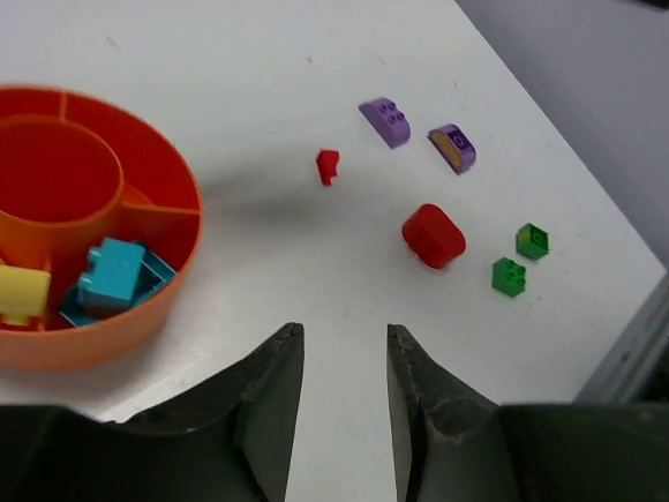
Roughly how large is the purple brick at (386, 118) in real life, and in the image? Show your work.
True size ≈ 5.8 cm
Opposite edges: (372, 101), (405, 141)
Size in pixels = sqrt((405 - 372)^2 + (141 - 101)^2) = 52 px
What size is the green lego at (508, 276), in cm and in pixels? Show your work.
True size ≈ 3.8 cm
Opposite edges: (493, 269), (524, 285)
Size in pixels = sqrt((524 - 493)^2 + (285 - 269)^2) = 35 px
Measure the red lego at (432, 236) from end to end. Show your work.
True size ≈ 5.9 cm
Opposite edges: (411, 215), (454, 258)
Size in pixels = sqrt((454 - 411)^2 + (258 - 215)^2) = 61 px
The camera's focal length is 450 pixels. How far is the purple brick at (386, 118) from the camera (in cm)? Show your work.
Depth = focal length * true size / size in pixels = 450 * 5.8 / 52 = 50.2 cm
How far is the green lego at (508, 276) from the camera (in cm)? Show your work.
Depth = focal length * true size / size in pixels = 450 * 3.8 / 35 = 48.9 cm
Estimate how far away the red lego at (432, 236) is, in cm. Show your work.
Depth = focal length * true size / size in pixels = 450 * 5.9 / 61 = 43.5 cm
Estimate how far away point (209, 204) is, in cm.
38.0
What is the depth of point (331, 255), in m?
0.416
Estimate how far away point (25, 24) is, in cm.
37.1
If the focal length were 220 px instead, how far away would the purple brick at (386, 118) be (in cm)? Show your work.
Depth = focal length * true size / size in pixels = 220 * 5.8 / 52 = 24.5 cm
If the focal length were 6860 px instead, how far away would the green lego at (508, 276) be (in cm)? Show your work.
Depth = focal length * true size / size in pixels = 6860 * 3.8 / 35 = 744.8 cm
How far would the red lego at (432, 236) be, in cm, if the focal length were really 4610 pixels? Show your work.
Depth = focal length * true size / size in pixels = 4610 * 5.9 / 61 = 445.9 cm
